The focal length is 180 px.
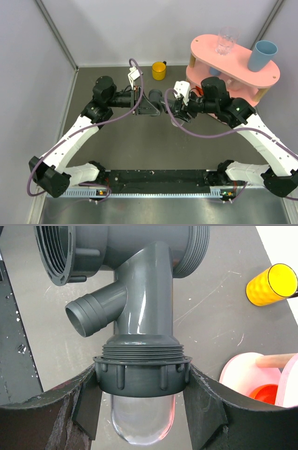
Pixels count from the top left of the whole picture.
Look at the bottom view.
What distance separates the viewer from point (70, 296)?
1.415ft

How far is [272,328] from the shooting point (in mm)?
523

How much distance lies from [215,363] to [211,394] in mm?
419

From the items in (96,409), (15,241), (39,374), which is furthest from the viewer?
(15,241)

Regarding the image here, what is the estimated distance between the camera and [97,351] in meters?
0.42

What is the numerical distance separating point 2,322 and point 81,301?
403mm

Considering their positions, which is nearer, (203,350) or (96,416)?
(96,416)

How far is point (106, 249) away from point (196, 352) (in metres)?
0.40

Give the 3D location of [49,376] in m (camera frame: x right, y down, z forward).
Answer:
(-0.220, 0.082, 0.398)

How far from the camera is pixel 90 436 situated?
106 millimetres

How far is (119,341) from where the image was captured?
0.365 feet

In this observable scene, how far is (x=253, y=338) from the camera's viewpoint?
507 millimetres

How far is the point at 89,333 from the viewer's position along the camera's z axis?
4.22 inches

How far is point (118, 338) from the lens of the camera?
0.378 feet

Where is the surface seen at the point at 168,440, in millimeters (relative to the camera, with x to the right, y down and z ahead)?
(44, 235, 424)

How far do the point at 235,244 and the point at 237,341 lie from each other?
11.60 inches

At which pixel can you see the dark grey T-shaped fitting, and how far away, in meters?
(145, 296), 0.115 meters

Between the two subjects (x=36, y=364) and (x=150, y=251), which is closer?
(x=150, y=251)
